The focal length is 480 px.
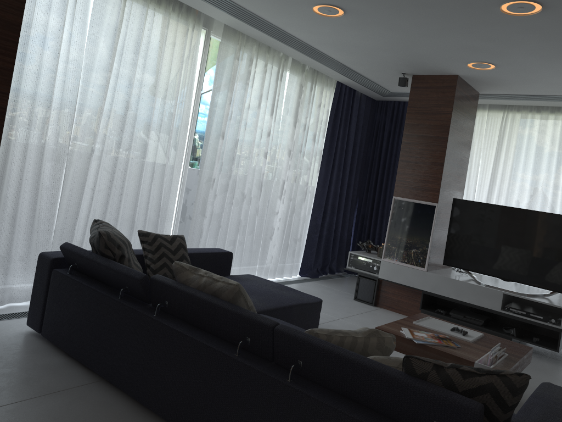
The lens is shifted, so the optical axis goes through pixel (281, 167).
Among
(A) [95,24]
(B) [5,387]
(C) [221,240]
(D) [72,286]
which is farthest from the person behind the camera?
(C) [221,240]

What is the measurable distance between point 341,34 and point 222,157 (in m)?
1.64

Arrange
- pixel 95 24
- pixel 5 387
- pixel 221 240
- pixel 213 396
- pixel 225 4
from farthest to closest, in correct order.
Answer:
pixel 221 240, pixel 225 4, pixel 95 24, pixel 5 387, pixel 213 396

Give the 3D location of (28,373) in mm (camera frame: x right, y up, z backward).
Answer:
(-1300, -1059, -2499)

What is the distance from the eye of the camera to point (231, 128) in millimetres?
4935

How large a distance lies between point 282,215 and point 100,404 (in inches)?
142

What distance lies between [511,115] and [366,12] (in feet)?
10.9

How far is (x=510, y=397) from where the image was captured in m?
1.61

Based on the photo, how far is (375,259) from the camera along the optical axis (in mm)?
5395

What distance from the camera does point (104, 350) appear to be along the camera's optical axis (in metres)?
2.53

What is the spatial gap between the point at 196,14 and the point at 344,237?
380 centimetres

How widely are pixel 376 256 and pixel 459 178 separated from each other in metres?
1.27

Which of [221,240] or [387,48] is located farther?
[221,240]

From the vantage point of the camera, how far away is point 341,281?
20.9 feet

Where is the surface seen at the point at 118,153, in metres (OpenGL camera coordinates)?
(-1.32, 0.12, -3.92)

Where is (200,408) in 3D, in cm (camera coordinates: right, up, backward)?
(-35, -103, -208)

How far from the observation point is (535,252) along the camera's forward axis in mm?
4524

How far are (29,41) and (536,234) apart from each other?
4.55m

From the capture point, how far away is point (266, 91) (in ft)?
17.2

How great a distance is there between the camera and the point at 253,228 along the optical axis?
5.30m

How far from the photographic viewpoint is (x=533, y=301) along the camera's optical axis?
472 cm

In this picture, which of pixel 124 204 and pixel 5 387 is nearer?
pixel 5 387

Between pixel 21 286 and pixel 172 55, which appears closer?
pixel 21 286
